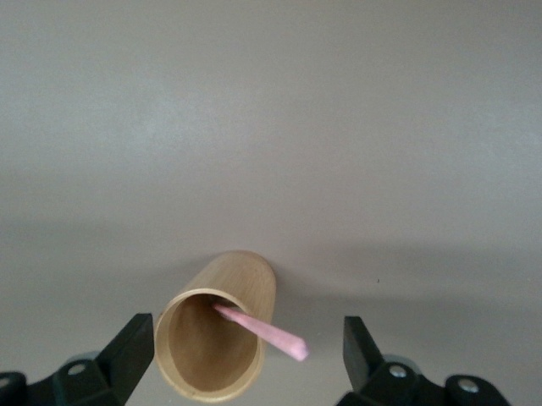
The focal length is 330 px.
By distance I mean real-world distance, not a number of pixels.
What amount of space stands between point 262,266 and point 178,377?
12.4 cm

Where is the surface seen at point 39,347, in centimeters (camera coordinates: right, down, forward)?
(-26.6, 16.3, 36.9)

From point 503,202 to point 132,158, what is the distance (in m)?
0.380

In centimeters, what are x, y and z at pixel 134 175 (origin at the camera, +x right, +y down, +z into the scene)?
(-14.7, -3.1, 34.5)

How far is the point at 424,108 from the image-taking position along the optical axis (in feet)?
1.049

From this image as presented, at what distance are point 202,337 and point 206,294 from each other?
0.045 meters

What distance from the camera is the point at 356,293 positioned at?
1.114ft

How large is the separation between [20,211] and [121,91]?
174mm

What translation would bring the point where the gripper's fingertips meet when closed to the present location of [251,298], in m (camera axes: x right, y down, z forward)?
(-0.005, 0.006, 0.065)

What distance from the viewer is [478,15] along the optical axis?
0.310m

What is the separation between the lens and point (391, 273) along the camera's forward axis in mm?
335

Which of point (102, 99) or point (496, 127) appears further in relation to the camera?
point (102, 99)

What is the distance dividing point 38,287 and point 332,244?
328 mm

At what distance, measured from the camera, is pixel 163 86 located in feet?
1.099

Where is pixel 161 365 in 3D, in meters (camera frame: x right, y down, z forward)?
(-0.074, 0.108, 0.217)

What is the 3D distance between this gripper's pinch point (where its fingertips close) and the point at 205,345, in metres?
0.124

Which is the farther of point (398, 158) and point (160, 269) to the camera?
point (160, 269)

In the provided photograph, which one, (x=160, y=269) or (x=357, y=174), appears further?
(x=160, y=269)

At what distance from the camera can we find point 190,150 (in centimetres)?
33.9

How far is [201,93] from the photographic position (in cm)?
33.3

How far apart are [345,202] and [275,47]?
170mm

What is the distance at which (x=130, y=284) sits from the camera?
0.355 m

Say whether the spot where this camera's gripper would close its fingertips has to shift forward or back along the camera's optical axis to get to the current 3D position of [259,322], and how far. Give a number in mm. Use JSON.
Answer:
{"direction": "forward", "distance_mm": 27}

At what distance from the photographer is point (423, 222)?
32.9 cm

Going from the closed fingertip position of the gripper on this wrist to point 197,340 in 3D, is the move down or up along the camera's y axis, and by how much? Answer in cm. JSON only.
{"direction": "down", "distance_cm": 5.0}
